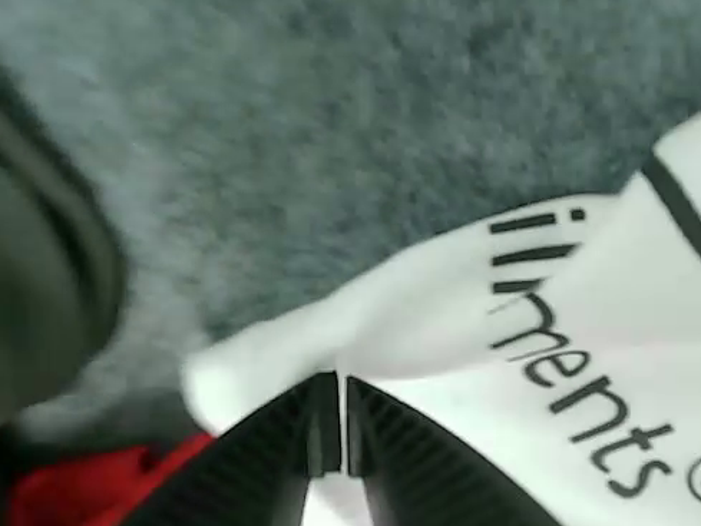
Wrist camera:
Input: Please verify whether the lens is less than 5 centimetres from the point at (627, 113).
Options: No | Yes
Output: No
